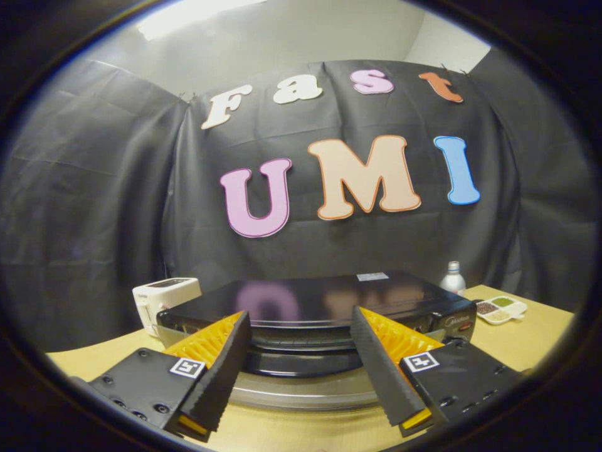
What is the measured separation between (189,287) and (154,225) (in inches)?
18.98

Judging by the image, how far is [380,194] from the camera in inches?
24.61

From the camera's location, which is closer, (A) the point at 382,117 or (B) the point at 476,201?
(B) the point at 476,201

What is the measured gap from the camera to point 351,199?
645 mm

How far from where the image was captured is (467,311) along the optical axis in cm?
12.6

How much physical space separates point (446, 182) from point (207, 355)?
791 millimetres

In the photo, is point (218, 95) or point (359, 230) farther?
point (218, 95)

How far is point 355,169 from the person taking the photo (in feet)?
2.110

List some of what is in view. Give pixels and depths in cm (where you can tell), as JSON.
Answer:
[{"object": "white pop-up toaster", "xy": [164, 297], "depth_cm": 37.9}, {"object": "wooden table", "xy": [528, 342]}, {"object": "black toaster oven", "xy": [335, 297]}, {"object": "bottle", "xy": [452, 276], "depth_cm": 33.9}, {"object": "dark handle bar", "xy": [303, 363]}, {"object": "silver band", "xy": [303, 389]}]

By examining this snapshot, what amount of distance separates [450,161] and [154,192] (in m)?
1.255

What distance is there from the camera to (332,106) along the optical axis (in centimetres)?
69.6

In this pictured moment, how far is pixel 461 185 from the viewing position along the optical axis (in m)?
0.559

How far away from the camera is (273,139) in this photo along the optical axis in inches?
29.03

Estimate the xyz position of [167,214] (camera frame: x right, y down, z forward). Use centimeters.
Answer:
(-62.4, -6.9, 81.9)

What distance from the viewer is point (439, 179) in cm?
58.2

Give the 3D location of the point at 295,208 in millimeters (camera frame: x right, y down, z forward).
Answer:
(-20, -67, 688)

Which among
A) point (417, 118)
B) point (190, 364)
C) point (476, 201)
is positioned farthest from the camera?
point (417, 118)

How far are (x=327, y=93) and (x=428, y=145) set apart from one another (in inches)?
19.26
